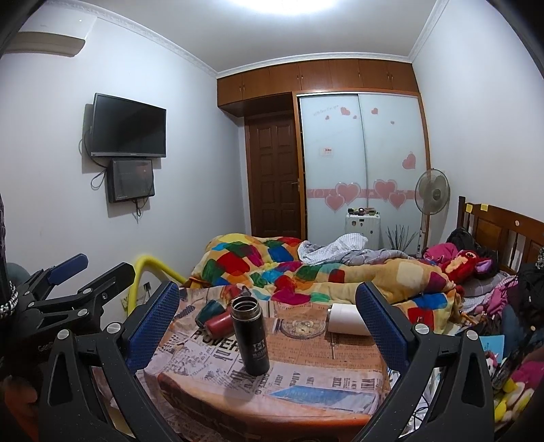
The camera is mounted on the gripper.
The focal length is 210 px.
Input: At what distance from the camera does the surface at x=172, y=116 appear, in cm? Number only.
Output: 166
Input: At what distance from the camera does the surface at x=117, y=321 appear, in cm? Number only.
Output: 111
Input: At what distance from the camera does the surface at x=300, y=65 appear, in cm? Number only.
Output: 198
Input: At what distance from the camera does the surface at x=380, y=375 appear, in cm? Number only.
Output: 33
Input: At what distance from the camera does the surface at x=316, y=211 appear, in cm? Number only.
Output: 238
Input: At what distance from the camera does the surface at x=132, y=109 appear, in cm? Number only.
Output: 114
Input: From the camera, how far is the surface at x=293, y=69, in cm? Number only.
Output: 202
Input: Judging from the image, how far is the surface at x=300, y=65 from the surface at x=117, y=321, in cm? Number only.
Output: 313
